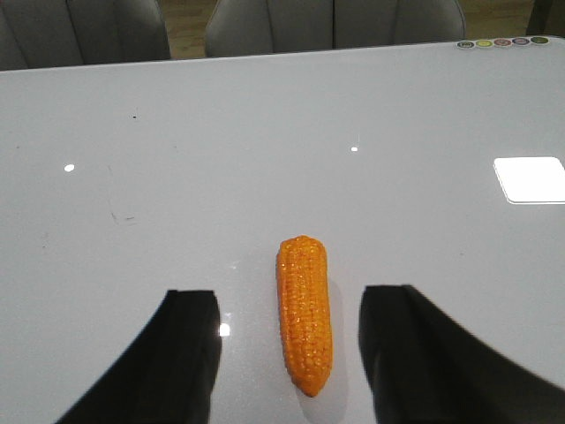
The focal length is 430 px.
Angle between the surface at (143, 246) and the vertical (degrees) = 90°
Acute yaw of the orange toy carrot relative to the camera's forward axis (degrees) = 5°
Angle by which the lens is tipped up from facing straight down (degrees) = 46°
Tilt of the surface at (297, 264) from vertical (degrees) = 86°
